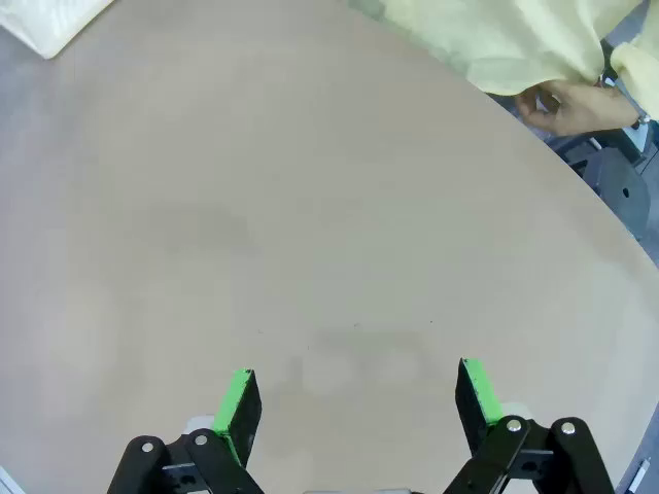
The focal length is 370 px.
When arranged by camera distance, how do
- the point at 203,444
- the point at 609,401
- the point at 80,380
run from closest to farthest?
the point at 203,444
the point at 80,380
the point at 609,401

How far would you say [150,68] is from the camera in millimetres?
313

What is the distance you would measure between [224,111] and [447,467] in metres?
0.370

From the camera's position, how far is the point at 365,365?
28.1 centimetres

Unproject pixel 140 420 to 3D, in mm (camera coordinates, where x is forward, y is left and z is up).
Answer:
(255, 151, -135)

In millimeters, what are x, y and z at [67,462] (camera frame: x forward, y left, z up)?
(238, 234, -188)

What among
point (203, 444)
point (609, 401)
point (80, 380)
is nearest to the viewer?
point (203, 444)

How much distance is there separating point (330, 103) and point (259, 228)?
133mm

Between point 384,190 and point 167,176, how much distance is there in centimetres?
18.7

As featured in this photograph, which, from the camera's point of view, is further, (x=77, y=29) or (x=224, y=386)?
(x=77, y=29)

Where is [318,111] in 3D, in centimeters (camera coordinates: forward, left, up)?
(31.8, 0.7, 12.8)

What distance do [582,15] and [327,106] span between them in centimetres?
29.6

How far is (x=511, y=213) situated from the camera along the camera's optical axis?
0.319 m

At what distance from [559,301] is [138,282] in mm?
381

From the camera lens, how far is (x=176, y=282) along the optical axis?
0.279 meters

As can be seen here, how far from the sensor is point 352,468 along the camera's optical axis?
264mm

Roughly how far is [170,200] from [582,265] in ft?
1.308

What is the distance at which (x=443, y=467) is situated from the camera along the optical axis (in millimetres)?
270

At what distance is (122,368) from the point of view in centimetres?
26.2

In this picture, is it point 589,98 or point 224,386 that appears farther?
point 589,98

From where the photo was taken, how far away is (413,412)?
0.910 ft

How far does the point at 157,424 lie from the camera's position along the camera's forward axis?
257 millimetres

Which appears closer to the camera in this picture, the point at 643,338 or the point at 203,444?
the point at 203,444
